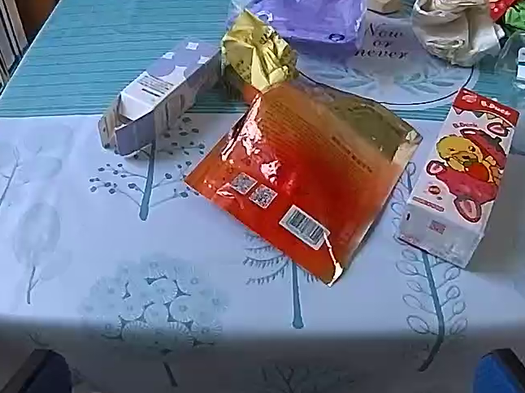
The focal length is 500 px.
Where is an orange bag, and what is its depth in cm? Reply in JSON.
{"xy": [304, 179], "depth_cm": 31.6}
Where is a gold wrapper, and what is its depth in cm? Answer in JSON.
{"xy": [258, 57], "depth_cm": 36.7}
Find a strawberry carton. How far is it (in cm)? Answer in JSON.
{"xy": [460, 186], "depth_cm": 29.2}
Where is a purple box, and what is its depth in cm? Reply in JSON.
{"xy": [162, 94], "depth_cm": 35.2}
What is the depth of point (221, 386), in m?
0.328
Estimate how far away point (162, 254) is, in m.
0.308
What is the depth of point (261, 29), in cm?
37.8
